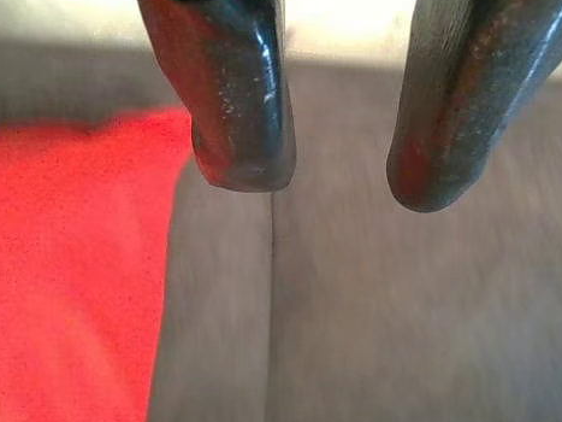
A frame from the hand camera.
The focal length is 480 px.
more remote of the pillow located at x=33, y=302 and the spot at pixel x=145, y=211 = the spot at pixel x=145, y=211
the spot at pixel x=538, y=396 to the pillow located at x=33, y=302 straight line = 447 mm
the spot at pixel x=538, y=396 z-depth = 445 mm
